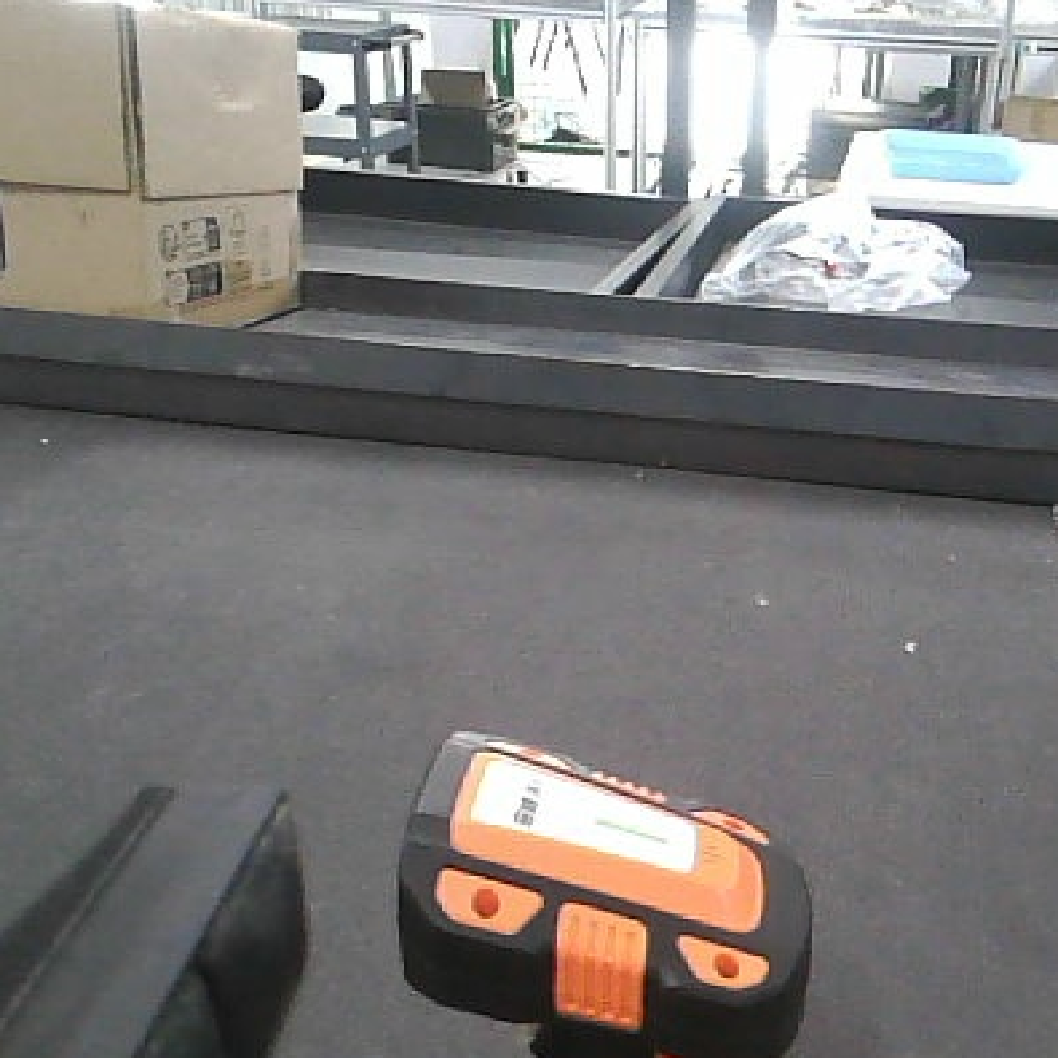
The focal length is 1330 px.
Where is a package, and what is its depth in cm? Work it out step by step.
Position in the image: (79, 156)
Opposite edges: (72, 312), (91, 4)
Span in the image = sqrt((91 - 72)^2 + (312 - 4)^2) = 309 px
True span ≈ 22.2 cm
Depth = focal length * true span / span in the image = 1330 * 22.2 / 309 = 95.6 cm
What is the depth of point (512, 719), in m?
0.669
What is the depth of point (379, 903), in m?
0.547
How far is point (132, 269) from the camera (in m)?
0.991
